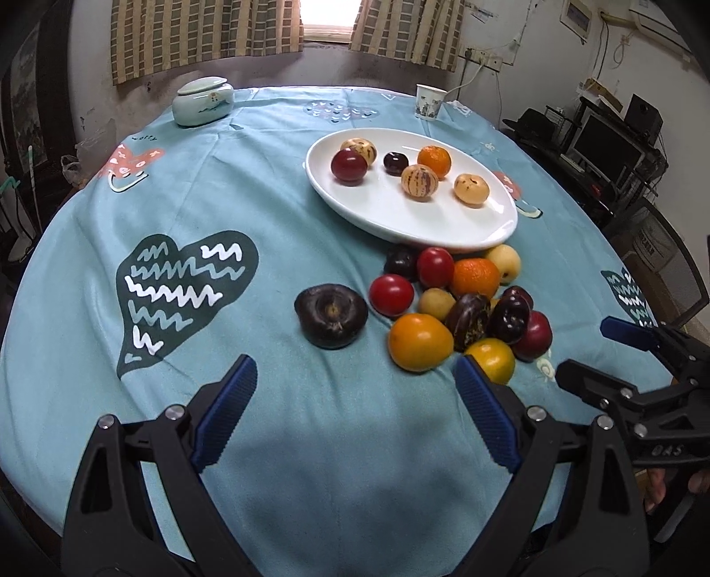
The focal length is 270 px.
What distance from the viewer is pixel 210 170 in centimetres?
30.2

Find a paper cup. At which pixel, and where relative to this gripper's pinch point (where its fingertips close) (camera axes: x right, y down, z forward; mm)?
(429,102), offset (174, -447, 383)

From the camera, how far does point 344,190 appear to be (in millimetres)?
290

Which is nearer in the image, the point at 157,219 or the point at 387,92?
the point at 157,219

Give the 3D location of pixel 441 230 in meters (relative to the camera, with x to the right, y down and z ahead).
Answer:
(0.091, -0.053, 0.272)

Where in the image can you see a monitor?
(608, 147)

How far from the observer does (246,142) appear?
361 mm

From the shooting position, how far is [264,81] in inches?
35.64

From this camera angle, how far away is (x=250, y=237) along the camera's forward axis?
23.6 cm

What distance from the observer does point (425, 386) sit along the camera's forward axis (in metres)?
0.170

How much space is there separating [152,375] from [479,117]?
863mm

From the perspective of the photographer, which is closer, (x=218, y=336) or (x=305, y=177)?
(x=218, y=336)

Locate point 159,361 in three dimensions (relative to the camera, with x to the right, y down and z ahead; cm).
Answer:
(-13.8, 5.6, 15.1)

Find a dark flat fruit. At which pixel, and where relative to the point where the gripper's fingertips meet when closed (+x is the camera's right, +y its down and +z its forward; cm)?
(332, 315), offset (-1.4, -1.3, 4.5)

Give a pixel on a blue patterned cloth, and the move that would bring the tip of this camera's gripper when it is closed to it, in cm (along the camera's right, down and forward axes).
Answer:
(178, 200), offset (-20.4, -12.9, 12.7)

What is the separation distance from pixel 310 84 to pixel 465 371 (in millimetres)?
1271

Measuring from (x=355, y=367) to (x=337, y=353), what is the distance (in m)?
0.015

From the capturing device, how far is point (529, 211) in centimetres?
34.6

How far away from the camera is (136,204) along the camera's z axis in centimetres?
24.6

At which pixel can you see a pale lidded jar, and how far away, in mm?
(203, 101), 376 mm

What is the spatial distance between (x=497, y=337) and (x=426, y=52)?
3.780ft

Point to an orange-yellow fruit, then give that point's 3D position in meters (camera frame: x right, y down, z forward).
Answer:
(420, 342), at (0.041, 0.037, 0.161)

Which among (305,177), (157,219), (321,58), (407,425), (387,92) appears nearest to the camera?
(407,425)
